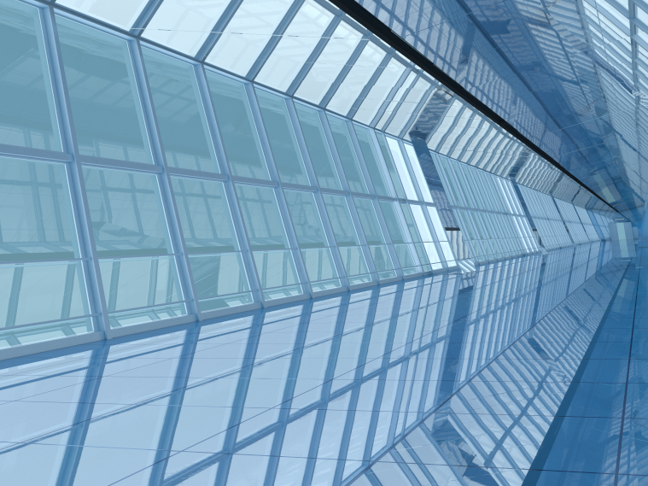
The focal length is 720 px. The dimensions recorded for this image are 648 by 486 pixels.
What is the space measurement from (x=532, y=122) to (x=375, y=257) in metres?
19.9

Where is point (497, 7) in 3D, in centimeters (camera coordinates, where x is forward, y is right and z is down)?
(898, 227, -298)

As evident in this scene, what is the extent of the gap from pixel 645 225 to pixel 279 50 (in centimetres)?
1342

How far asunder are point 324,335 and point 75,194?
3.81 metres

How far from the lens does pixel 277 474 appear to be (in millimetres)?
3530

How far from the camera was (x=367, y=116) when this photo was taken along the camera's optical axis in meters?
19.6

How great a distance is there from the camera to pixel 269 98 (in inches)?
1600

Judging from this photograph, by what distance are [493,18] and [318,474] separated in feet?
24.4

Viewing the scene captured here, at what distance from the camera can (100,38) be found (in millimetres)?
46785

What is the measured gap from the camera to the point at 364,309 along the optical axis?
1168 cm

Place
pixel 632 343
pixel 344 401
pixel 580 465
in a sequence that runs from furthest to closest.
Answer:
1. pixel 632 343
2. pixel 344 401
3. pixel 580 465

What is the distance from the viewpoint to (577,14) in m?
10.0

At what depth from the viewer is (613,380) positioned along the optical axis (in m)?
5.10

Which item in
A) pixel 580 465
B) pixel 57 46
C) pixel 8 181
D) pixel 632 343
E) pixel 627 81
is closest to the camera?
pixel 580 465

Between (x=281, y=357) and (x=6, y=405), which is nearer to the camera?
(x=6, y=405)

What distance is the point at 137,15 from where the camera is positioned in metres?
10.0

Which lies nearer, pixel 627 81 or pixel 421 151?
pixel 627 81

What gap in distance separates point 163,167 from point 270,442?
322 inches

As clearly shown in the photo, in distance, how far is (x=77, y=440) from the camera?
173 inches

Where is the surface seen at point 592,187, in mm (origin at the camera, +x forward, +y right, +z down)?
(44087, 16151, -3210)

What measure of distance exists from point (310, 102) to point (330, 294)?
497 cm

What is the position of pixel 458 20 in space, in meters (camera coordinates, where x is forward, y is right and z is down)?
(9.15, 1.77, -2.85)

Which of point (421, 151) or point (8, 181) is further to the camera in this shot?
point (8, 181)
